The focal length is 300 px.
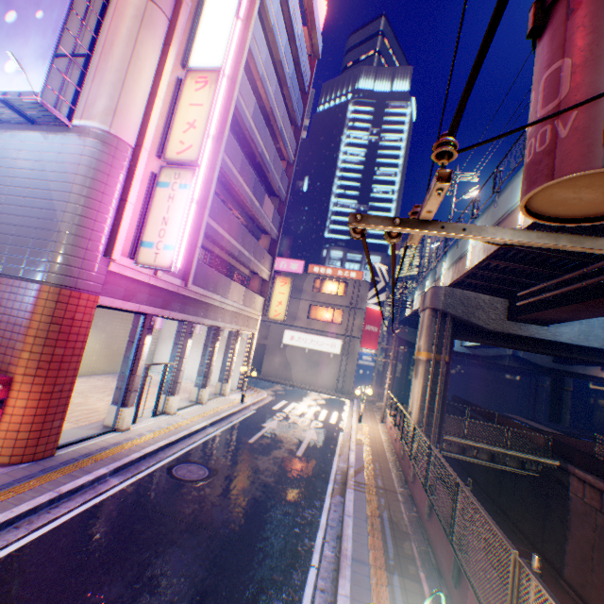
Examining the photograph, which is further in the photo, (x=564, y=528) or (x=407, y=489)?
(x=564, y=528)

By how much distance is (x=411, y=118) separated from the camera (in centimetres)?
6356

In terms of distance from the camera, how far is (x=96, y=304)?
8.74 metres

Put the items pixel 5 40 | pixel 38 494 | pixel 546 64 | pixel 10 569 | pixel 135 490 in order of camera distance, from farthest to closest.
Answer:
pixel 5 40, pixel 135 490, pixel 38 494, pixel 10 569, pixel 546 64

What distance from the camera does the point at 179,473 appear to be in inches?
354

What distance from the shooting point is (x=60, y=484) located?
702 cm

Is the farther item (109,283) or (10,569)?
(109,283)

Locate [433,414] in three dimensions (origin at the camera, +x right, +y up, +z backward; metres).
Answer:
(7.81, -6.69, -17.92)

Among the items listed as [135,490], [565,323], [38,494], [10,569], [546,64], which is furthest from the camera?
[565,323]

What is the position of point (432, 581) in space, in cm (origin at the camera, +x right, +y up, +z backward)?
(266, -569, -614)

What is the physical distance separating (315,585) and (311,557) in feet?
2.47

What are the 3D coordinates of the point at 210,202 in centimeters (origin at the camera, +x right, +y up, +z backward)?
(-397, 434, -1316)

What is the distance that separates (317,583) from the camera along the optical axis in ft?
19.1

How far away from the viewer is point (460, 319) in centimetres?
1856

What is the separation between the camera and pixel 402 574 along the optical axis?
6230 mm

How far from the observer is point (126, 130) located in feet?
29.1

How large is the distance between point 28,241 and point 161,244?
3269mm

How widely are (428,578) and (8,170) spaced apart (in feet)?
48.6

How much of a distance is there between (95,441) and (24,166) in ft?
27.7

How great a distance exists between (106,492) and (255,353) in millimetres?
29867

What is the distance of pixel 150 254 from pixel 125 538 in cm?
718

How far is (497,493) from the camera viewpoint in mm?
25062

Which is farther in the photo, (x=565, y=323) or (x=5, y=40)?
(x=565, y=323)
